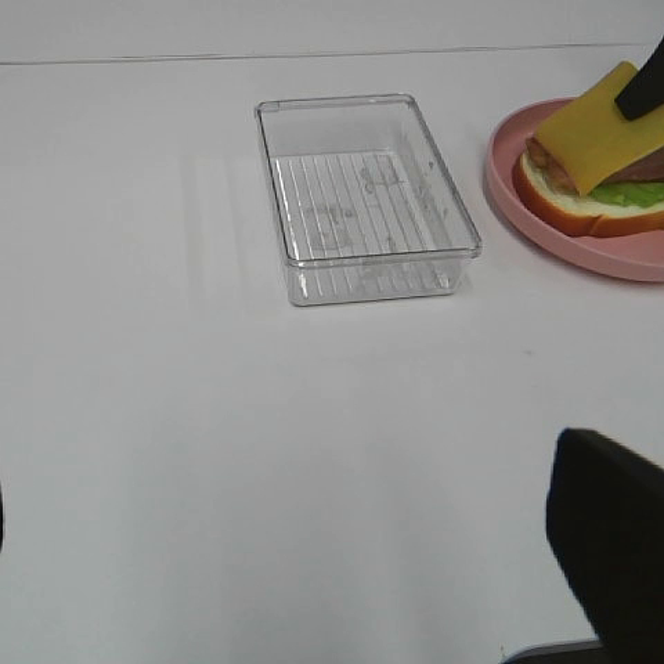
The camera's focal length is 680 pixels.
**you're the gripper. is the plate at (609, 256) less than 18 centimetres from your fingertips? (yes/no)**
No.

